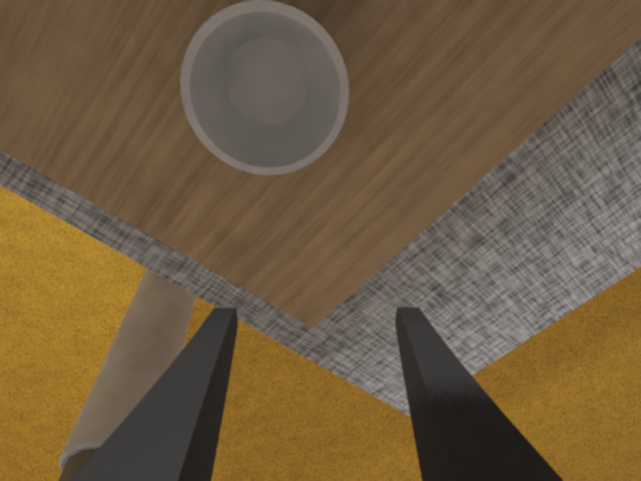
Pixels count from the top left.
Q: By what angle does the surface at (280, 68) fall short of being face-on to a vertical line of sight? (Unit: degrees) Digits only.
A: 0
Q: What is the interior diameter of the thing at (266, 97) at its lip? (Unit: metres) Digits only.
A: 0.076
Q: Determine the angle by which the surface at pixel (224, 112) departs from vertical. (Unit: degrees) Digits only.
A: 30
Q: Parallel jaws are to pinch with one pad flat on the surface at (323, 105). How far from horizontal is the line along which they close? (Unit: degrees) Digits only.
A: 24
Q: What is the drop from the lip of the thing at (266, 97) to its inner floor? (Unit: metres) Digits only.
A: 0.037
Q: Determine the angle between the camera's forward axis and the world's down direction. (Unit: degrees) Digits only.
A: 33
